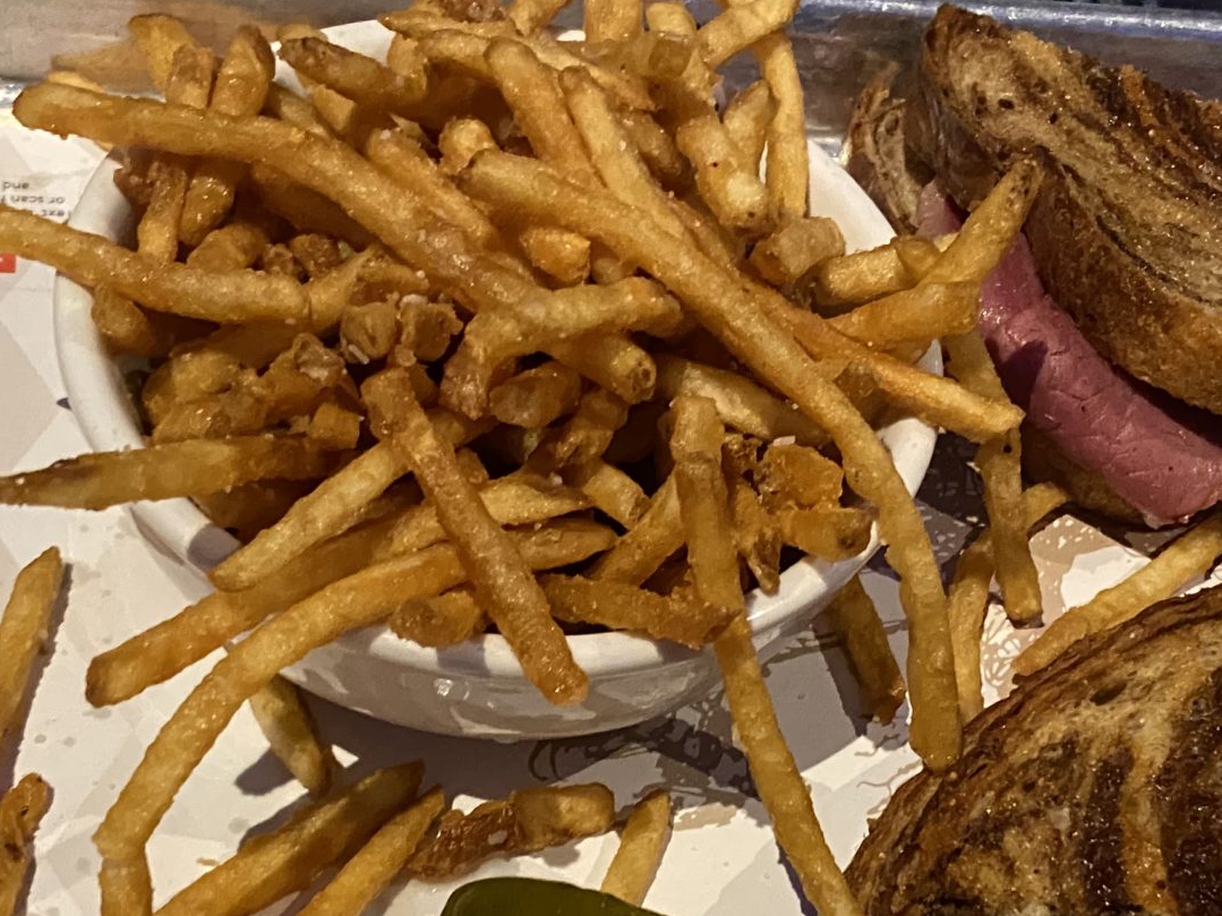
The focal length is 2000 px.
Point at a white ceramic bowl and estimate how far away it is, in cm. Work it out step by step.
Position in the image: (467, 667)
Opposite edges: (84, 431), (797, 632)
Span in pixels = √((797 - 84)² + (632 - 431)²) = 741 px
Physical span ≈ 9.4 cm
Distance = focal length × physical span / span in pixels = 2000 × 9.4 / 741 = 25.4 cm
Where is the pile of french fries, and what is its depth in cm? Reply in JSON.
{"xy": [446, 485], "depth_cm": 23.1}
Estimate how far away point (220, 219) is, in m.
0.257
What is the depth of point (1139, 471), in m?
0.316
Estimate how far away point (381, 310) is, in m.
0.237
